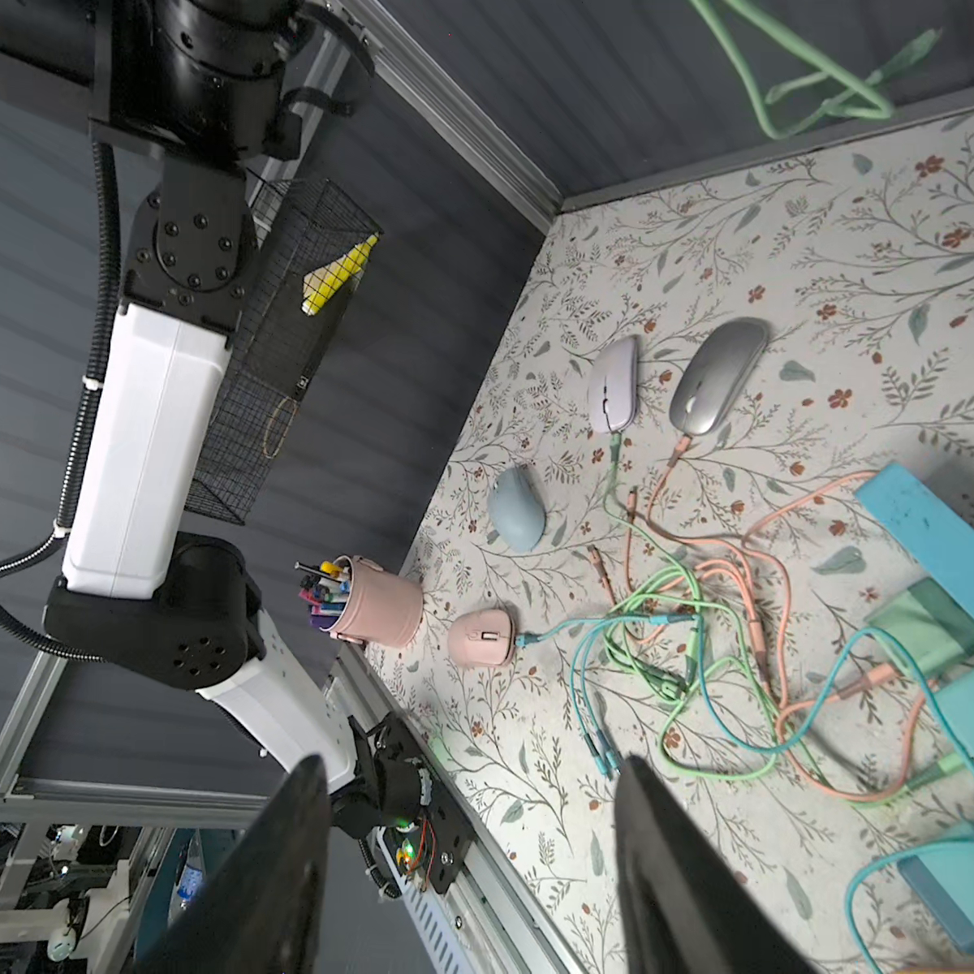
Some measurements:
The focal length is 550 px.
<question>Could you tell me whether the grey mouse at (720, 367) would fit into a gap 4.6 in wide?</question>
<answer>yes</answer>
